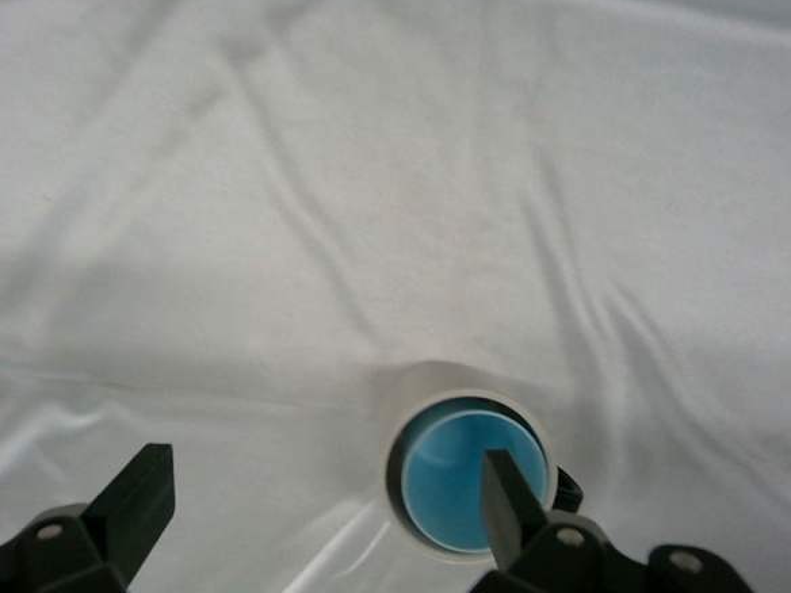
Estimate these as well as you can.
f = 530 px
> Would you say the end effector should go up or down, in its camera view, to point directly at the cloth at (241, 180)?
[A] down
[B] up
[B] up
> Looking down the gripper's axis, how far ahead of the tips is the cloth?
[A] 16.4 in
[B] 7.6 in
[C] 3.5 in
[B] 7.6 in
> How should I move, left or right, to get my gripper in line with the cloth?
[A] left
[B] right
[A] left
